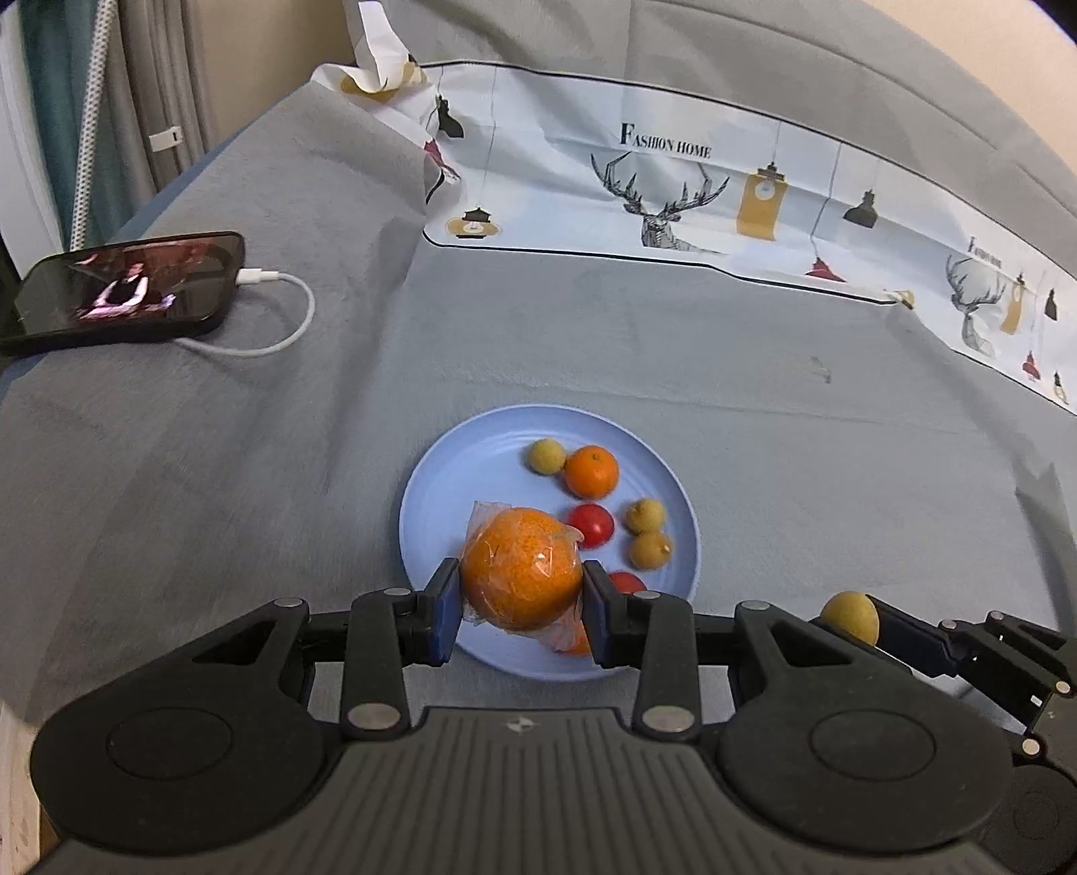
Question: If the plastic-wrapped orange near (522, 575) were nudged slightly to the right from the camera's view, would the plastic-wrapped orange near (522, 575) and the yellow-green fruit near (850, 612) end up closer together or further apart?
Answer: closer together

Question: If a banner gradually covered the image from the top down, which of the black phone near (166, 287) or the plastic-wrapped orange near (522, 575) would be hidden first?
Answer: the black phone

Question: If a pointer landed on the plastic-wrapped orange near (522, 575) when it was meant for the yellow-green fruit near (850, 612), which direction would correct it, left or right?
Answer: right

